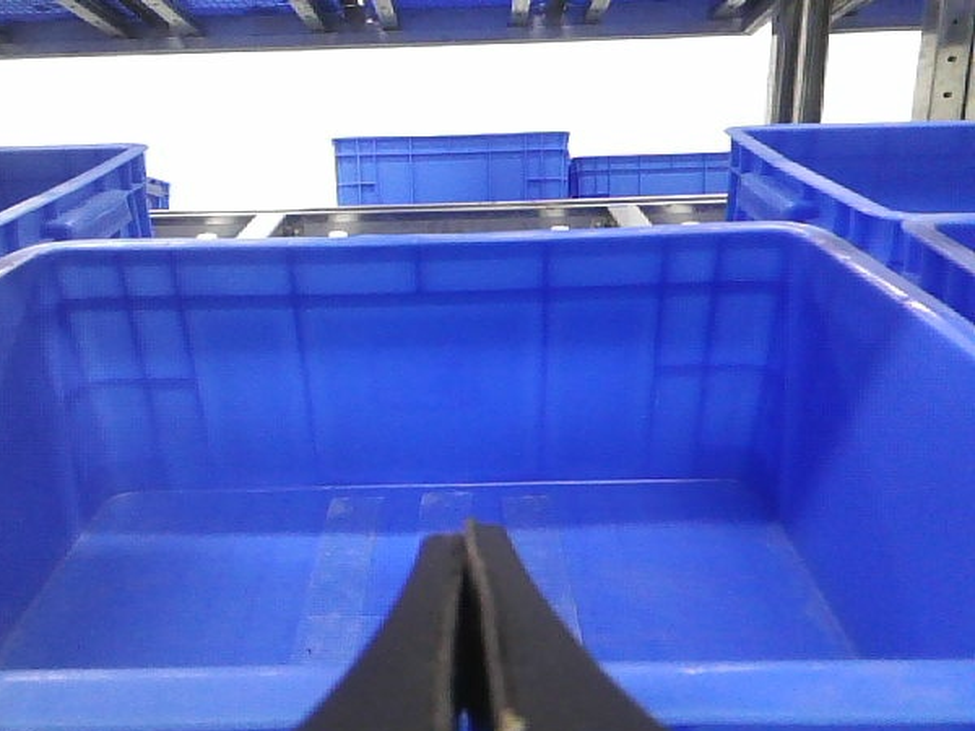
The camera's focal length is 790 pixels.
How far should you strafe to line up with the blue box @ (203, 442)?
Left by 147 mm
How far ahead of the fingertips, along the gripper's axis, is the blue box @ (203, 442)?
About 329 mm
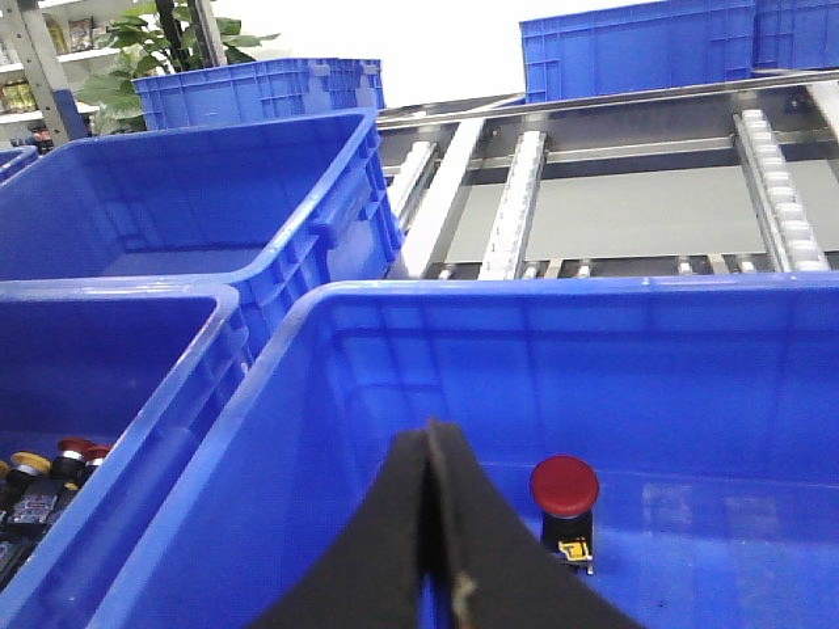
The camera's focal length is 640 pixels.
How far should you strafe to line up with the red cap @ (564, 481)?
Right by 80 mm
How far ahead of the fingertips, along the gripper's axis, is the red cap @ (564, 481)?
About 200 mm
